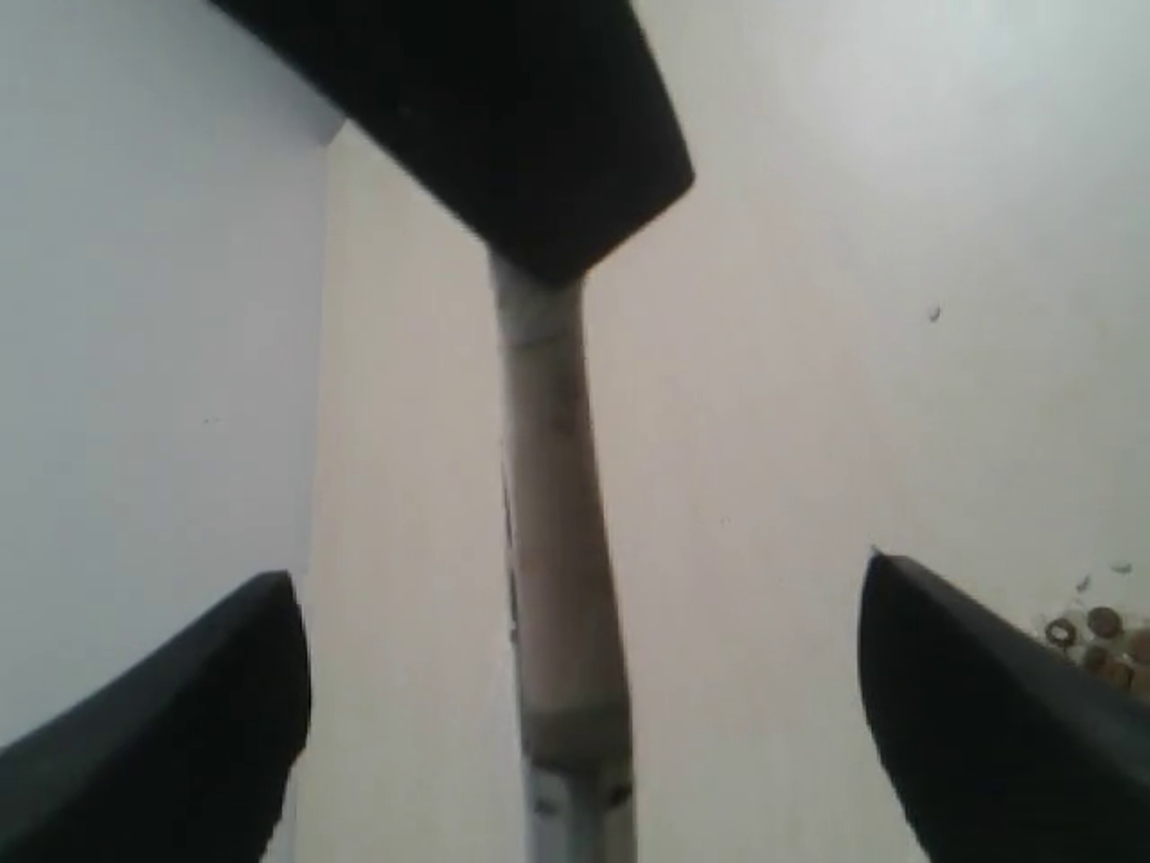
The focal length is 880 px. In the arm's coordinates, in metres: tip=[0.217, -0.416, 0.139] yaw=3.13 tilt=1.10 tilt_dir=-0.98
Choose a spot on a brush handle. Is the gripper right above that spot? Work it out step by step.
Brush handle: at (552, 403)
Spot straight below the gripper: (1085, 728)
Gap right in the picture ≈ 0.021 m, ignoring height (the point only appears left of the landing spot because of the viewpoint)
Gap up in the picture ≈ 0.018 m
Picture right, in the arm's axes = (cos(yaw), sin(yaw)) = (cos(3.13), sin(3.13)) = (-1.000, 0.012)
Picture up, in the arm's axes = (-sin(yaw), cos(yaw)) = (-0.012, -1.000)
Move = gap right × picture right + gap up × picture up = 0.021 × (-1.000, 0.012) + 0.018 × (-0.012, -1.000) = (-0.021, -0.018) m
Target = tip + move = (0.217, -0.416) + (-0.021, -0.018) = (0.196, -0.434) m
Distance to move = √((-0.021)² + (-0.018)²) = 0.028 m
Lined up (within 0.02 m)? 0.028 ≥ 0.02, so no
